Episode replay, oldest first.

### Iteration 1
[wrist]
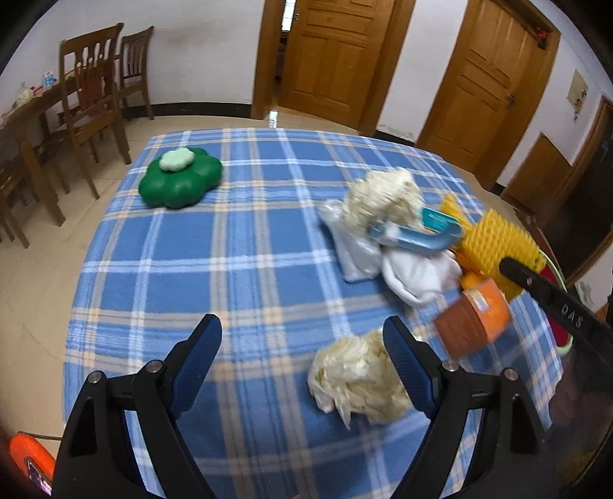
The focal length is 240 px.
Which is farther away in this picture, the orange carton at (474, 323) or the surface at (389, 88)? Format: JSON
{"estimate": "surface at (389, 88)"}
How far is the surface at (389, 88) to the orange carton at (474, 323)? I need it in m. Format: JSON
{"estimate_m": 1.772}

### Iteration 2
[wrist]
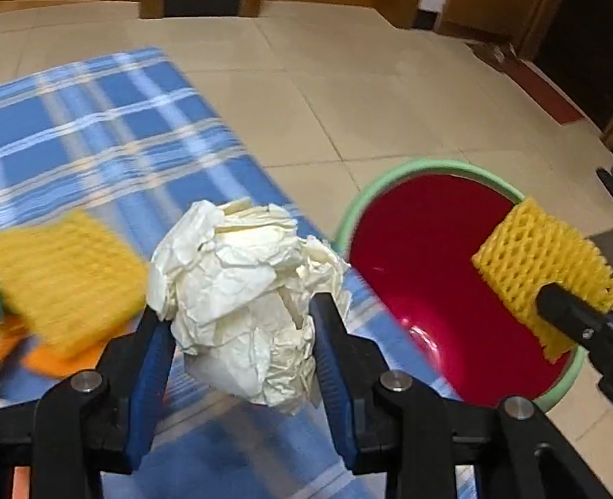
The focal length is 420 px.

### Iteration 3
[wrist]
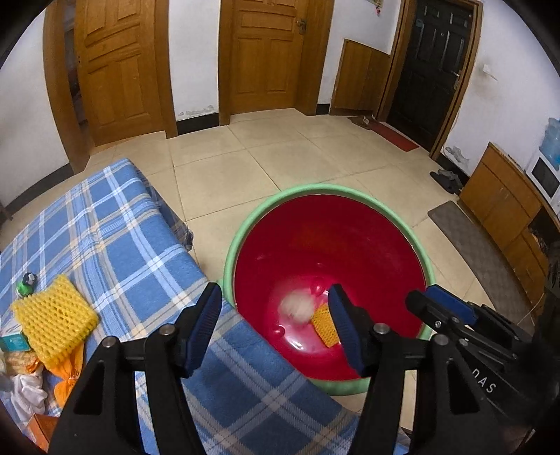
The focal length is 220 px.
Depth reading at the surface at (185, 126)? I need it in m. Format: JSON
{"estimate_m": 1.450}

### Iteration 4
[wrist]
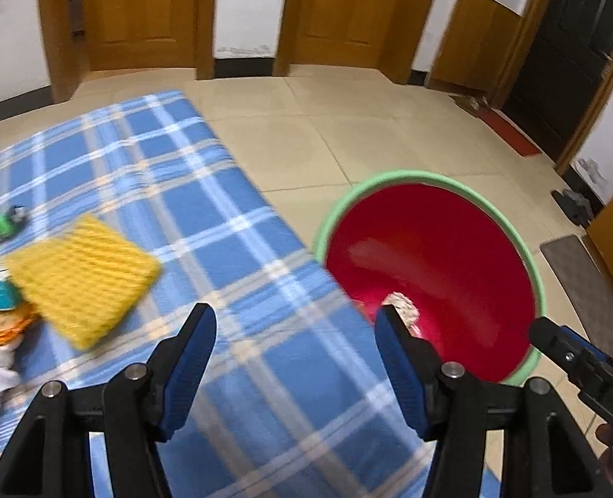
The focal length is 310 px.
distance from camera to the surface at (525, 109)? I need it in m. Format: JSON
{"estimate_m": 1.971}
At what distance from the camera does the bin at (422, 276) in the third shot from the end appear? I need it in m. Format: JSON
{"estimate_m": 0.507}

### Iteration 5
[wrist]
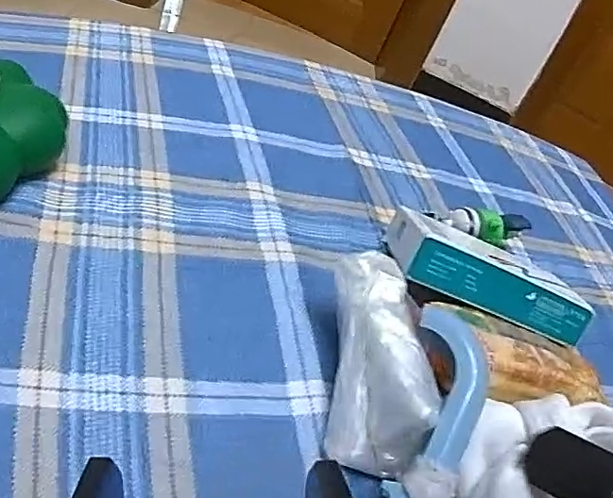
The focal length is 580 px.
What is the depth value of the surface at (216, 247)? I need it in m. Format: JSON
{"estimate_m": 0.223}
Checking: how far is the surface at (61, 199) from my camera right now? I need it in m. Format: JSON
{"estimate_m": 0.211}
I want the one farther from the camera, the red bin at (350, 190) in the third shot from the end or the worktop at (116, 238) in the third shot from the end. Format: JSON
{"estimate": "red bin"}
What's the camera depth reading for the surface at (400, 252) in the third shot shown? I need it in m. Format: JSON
{"estimate_m": 0.258}
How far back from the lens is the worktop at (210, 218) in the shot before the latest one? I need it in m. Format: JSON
{"estimate_m": 0.223}
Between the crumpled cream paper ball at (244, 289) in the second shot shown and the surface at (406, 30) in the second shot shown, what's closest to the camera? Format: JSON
{"estimate": "crumpled cream paper ball at (244, 289) in the second shot shown"}
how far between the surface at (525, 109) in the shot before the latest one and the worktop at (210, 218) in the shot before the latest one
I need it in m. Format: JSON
{"estimate_m": 2.835}
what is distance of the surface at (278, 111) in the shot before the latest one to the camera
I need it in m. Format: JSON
{"estimate_m": 1.383}
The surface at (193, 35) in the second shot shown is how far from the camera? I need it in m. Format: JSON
{"estimate_m": 1.464}
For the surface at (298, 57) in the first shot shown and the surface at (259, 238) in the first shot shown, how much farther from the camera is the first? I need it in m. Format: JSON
{"estimate_m": 1.279}
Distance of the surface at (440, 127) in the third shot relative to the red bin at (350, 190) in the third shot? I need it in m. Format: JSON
{"estimate_m": 2.319}
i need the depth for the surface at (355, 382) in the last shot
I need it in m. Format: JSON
{"estimate_m": 0.178}
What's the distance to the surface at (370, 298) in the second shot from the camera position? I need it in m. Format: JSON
{"estimate_m": 0.254}
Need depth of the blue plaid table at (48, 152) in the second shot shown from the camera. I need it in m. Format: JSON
{"estimate_m": 0.258}
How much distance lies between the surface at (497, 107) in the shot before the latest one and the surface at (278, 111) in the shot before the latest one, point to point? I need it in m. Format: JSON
{"estimate_m": 2.096}
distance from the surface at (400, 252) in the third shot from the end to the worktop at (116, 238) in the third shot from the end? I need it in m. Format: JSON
{"estimate_m": 0.350}
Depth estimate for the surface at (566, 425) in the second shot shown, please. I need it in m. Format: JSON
{"estimate_m": 0.847}
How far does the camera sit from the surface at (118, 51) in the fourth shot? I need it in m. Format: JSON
{"estimate_m": 1.401}
